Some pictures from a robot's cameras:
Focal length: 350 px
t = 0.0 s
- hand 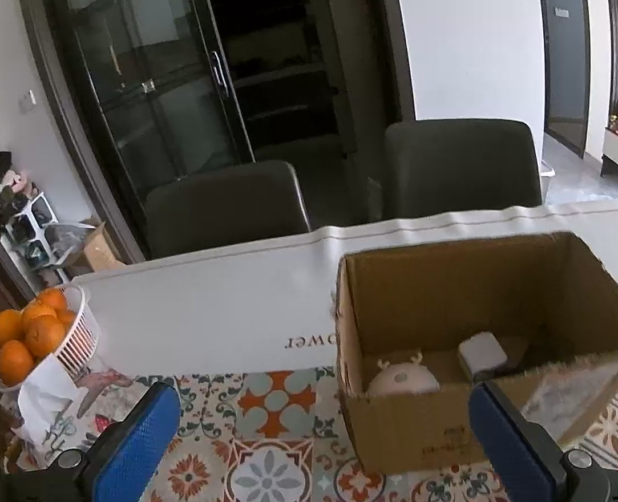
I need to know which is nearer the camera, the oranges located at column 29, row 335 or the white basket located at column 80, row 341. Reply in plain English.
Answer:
The oranges is nearer.
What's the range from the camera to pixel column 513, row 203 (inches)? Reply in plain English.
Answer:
I'd say 28.0 in.
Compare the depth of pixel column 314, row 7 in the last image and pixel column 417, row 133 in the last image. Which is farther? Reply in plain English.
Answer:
Looks like pixel column 314, row 7 in the last image.
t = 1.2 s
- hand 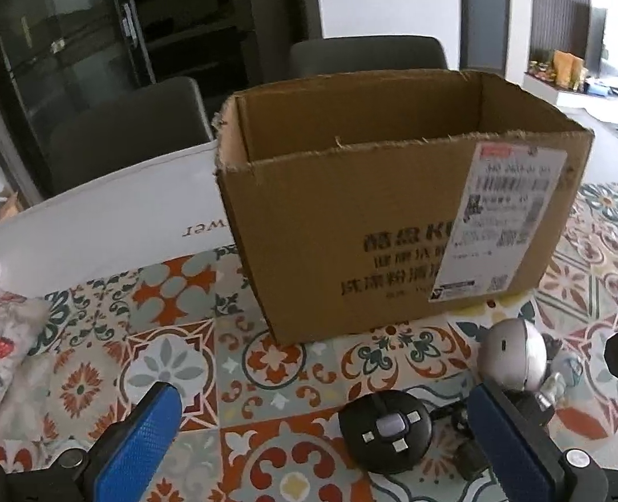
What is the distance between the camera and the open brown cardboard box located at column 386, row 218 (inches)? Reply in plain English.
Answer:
Around 7.5 in.
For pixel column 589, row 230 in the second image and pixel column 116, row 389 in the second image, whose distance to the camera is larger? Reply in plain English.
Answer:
Pixel column 589, row 230 in the second image is farther.
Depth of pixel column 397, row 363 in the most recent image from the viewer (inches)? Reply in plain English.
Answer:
I'd estimate 9.5 in.
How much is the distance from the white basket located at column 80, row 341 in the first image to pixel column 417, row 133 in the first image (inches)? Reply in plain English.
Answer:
30.7 in
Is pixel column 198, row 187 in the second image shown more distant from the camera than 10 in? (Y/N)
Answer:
Y.
